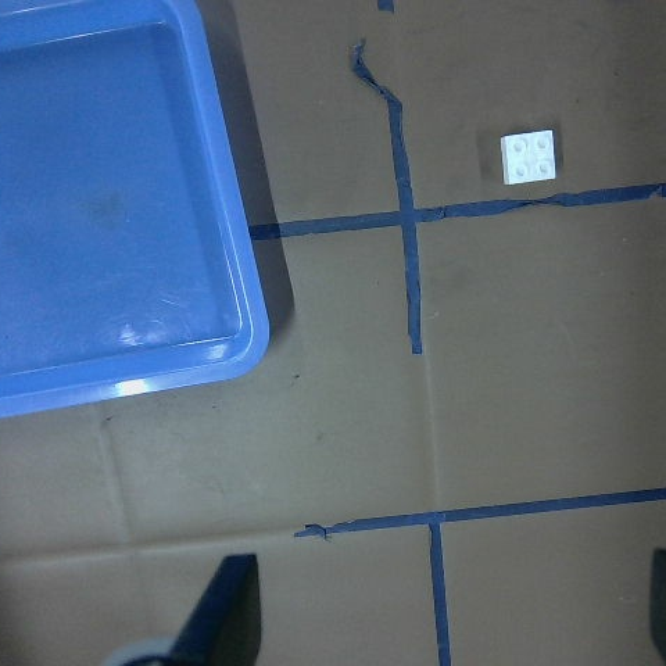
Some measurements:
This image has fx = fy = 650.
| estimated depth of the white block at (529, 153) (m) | 0.432 |
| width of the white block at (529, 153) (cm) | 3.5 |
